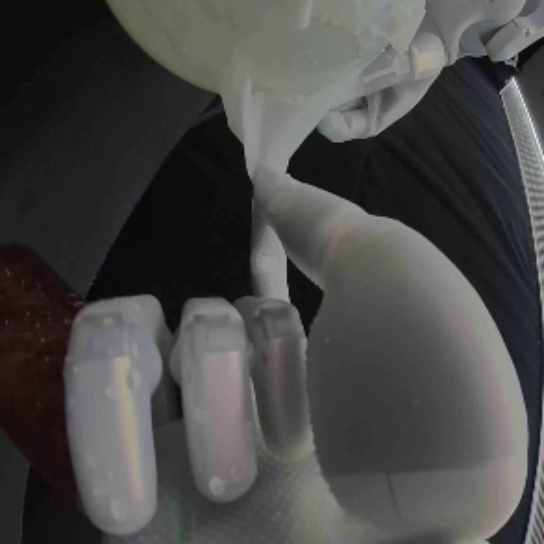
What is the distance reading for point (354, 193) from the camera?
72.8 centimetres

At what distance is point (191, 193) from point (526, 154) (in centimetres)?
219.1

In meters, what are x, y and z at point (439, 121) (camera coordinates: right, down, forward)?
(0.804, -0.611, 0.963)

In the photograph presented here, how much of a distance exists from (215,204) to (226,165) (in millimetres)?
90

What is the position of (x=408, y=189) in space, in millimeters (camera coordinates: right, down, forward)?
(485, -244, 794)

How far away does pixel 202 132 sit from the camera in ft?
1.977

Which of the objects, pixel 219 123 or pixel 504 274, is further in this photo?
pixel 504 274

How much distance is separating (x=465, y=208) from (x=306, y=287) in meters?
0.846

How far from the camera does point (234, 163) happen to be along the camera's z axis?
601mm

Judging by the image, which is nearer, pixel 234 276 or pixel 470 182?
pixel 234 276

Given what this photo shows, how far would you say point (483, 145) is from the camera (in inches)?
41.61

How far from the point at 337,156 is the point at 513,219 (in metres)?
1.180

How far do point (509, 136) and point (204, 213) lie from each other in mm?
2247

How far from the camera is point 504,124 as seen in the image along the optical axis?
1.279m

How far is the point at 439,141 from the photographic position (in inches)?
36.23

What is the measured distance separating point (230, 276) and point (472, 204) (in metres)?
1.091

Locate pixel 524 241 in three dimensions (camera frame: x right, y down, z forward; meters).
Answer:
(1.464, -0.153, 0.970)

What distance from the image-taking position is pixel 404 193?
2.580 ft

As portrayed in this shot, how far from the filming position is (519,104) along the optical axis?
125.9 centimetres

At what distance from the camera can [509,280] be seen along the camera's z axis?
2.782ft
